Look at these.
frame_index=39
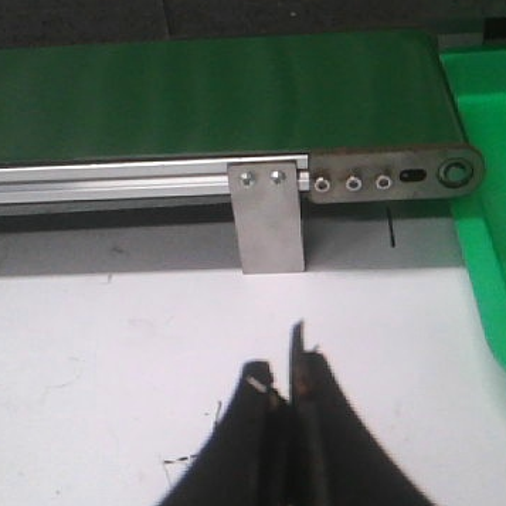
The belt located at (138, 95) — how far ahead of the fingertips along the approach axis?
around 296 millimetres
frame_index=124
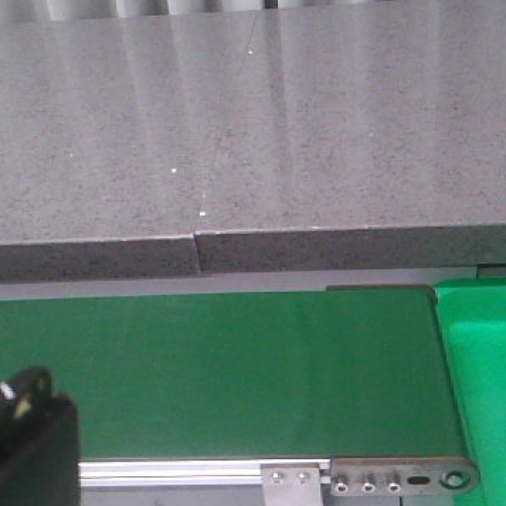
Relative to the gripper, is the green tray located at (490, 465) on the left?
no
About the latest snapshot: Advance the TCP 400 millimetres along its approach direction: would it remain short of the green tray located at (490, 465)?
no
